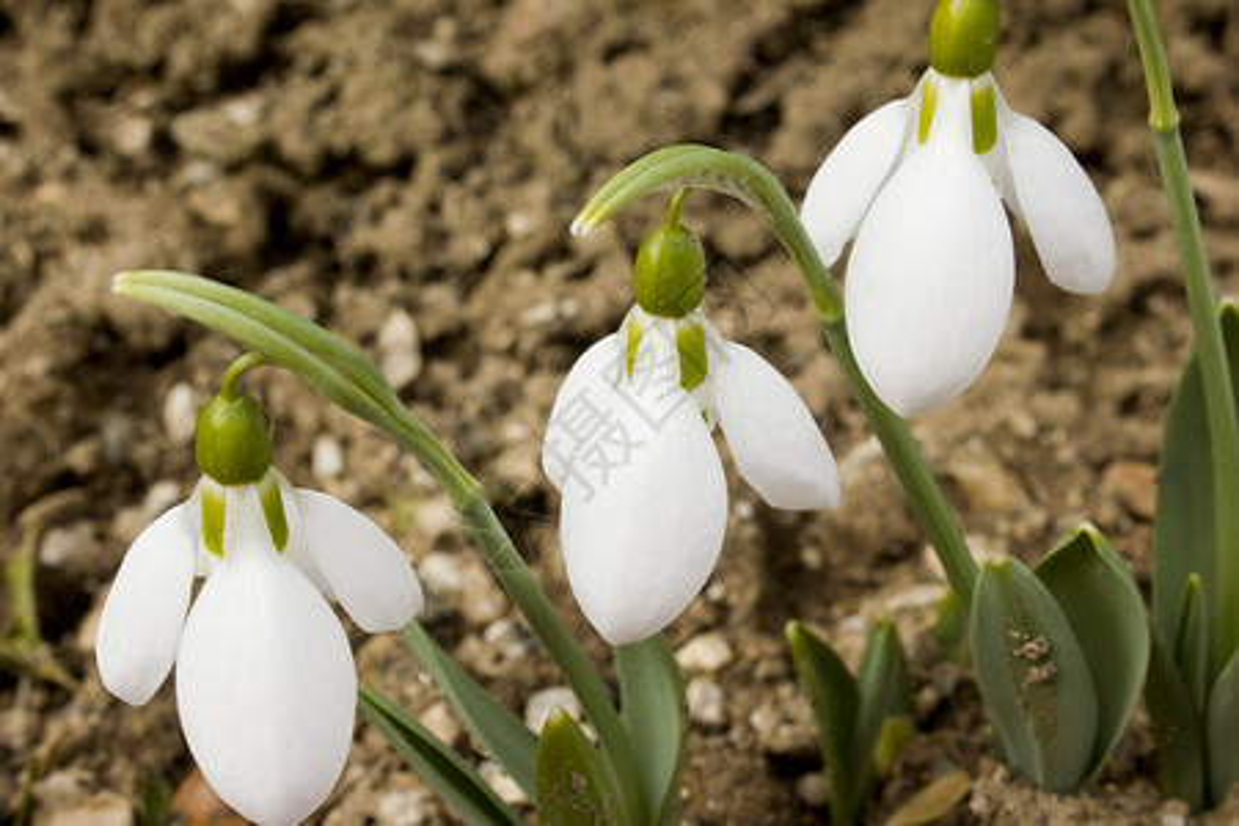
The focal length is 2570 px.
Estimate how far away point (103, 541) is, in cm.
28.0
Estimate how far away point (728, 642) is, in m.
0.26
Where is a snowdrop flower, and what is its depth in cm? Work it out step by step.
Pixel: (670, 450)
Edges: (626, 642), (675, 207)
Size in pixels = √((675 − 626)² + (642 − 207)²) = 438 px
True size ≈ 3.0 cm
Depth = focal length × true size / size in pixels = 2570 × 3.0 / 438 = 17.6 cm
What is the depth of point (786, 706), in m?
0.25
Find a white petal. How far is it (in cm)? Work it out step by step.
Pixel: (932, 271)
Edges: (909, 414), (959, 86)
Size in pixels = √((959 − 909)² + (414 − 86)²) = 332 px
True size ≈ 2.2 cm
Depth = focal length × true size / size in pixels = 2570 × 2.2 / 332 = 17.0 cm
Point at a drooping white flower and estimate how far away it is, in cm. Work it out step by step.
Pixel: (948, 229)
Edges: (885, 400), (995, 12)
Size in pixels = √((995 − 885)² + (400 − 12)²) = 403 px
True size ≈ 2.7 cm
Depth = focal length × true size / size in pixels = 2570 × 2.7 / 403 = 17.2 cm
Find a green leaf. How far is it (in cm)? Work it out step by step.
Pixel: (1102, 629)
Edges: (1080, 527), (1099, 772)
Size in pixels = √((1099 − 1080)² + (772 − 527)²) = 246 px
True size ≈ 2.0 cm
Depth = focal length × true size / size in pixels = 2570 × 2.0 / 246 = 20.9 cm
